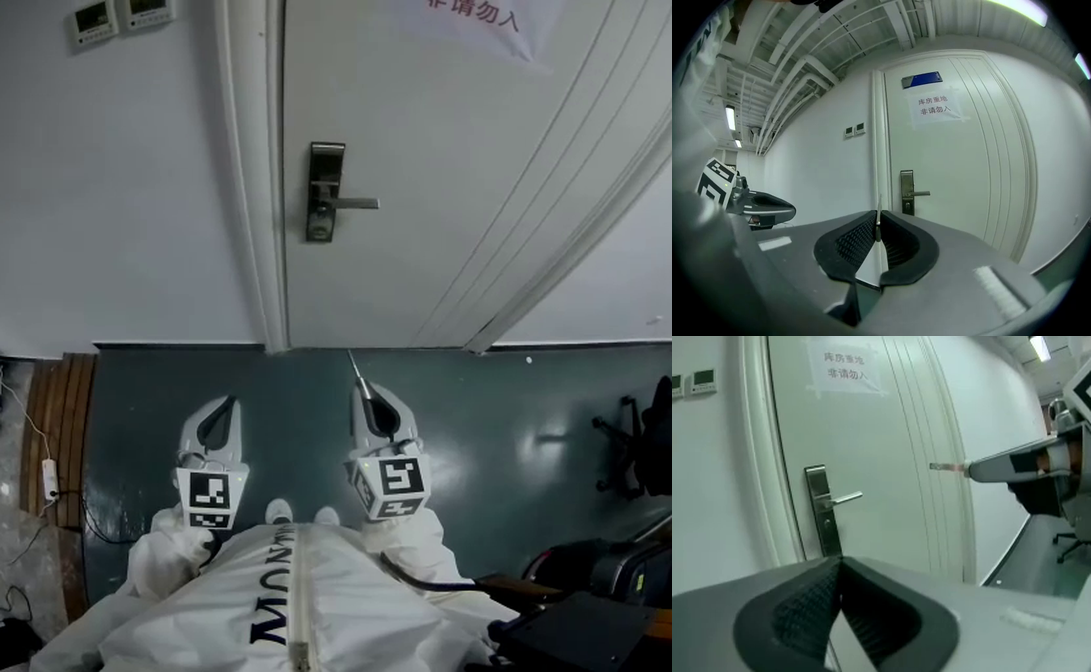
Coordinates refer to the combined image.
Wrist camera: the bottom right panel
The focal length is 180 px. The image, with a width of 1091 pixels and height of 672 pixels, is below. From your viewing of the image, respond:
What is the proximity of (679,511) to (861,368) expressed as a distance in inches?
32.60

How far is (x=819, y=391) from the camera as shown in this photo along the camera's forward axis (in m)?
0.537

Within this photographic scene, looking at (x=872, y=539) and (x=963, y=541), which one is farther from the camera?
(x=963, y=541)

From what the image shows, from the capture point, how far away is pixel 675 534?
322mm

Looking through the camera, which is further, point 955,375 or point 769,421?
point 955,375

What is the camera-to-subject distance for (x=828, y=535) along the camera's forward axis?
59.3 cm

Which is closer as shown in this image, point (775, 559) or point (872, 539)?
point (775, 559)

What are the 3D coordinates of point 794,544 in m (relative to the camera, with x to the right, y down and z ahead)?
(-0.266, 0.134, 0.539)

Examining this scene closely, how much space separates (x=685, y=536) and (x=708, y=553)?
8.1 cm

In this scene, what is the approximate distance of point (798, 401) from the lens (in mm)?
499

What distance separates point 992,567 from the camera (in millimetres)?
1409

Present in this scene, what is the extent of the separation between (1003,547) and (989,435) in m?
0.926

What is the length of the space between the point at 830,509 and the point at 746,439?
336mm

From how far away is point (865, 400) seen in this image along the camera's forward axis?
651 mm

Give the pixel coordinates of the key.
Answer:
(947,468)

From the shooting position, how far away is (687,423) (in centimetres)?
30.9

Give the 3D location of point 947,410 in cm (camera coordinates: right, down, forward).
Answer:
(38.9, -51.1, 95.5)

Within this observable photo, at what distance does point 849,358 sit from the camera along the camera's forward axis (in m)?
0.595
